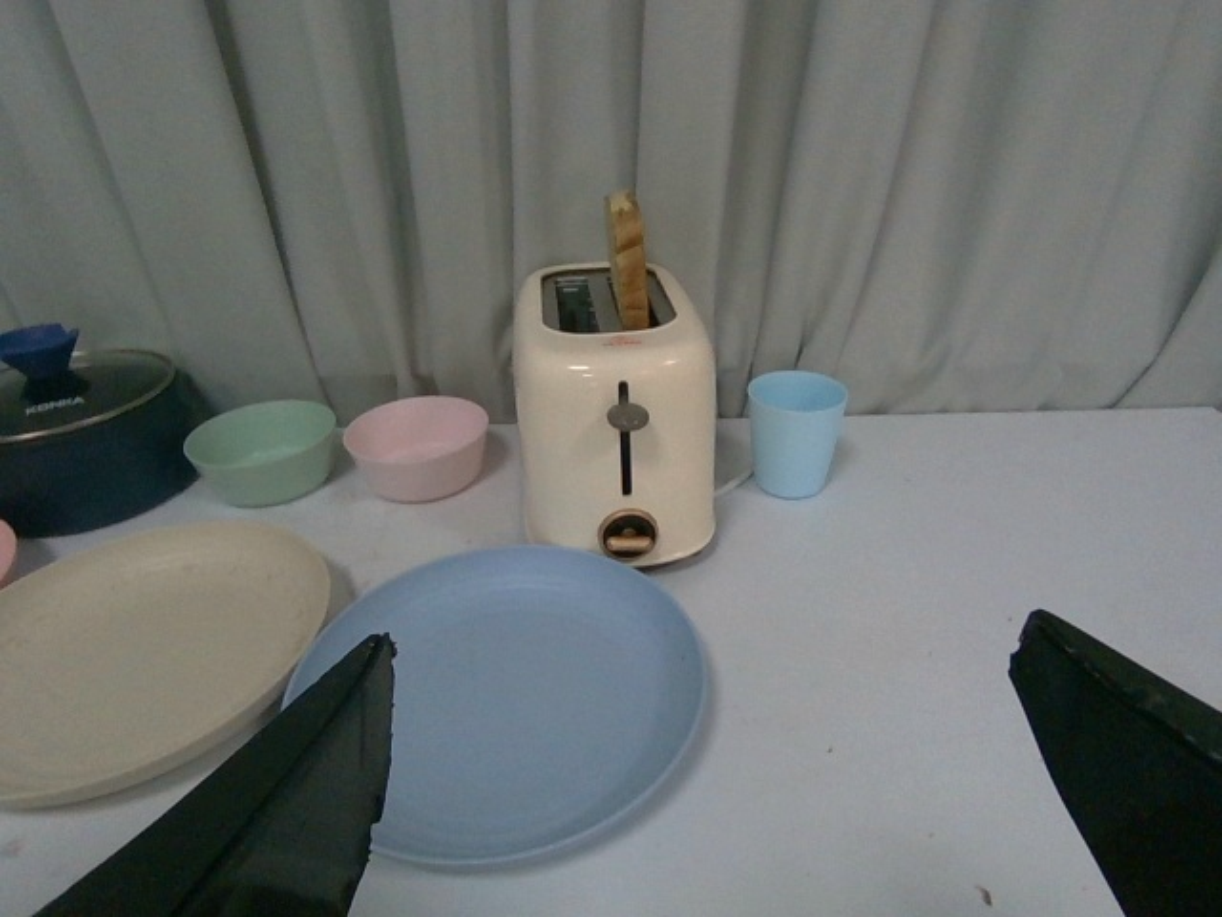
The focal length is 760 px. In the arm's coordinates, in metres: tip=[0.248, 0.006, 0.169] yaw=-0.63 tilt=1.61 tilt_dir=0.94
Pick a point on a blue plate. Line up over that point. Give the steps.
Blue plate: at (548, 669)
Spot straight below the gripper: below the image
Error right in the image ~ -0.053 m
Error up in the image ~ 0.268 m
Image right, in the arm's axes = (cos(yaw), sin(yaw)) = (cos(-0.63), sin(-0.63)) = (0.808, -0.589)
Image up, in the arm's axes = (-sin(yaw), cos(yaw)) = (0.589, 0.808)
Move = error right * image right + error up * image up = -0.053 * (0.808, -0.589) + 0.268 * (0.589, 0.808) = (0.115, 0.248) m
Target = tip + move = (0.248, 0.006) + (0.115, 0.248) = (0.363, 0.254) m
Length of the move = sqrt(0.115**2 + 0.248**2) = 0.273 m
Lined up to begin with (within 0.02 m)? 0.273 >= 0.02, so no
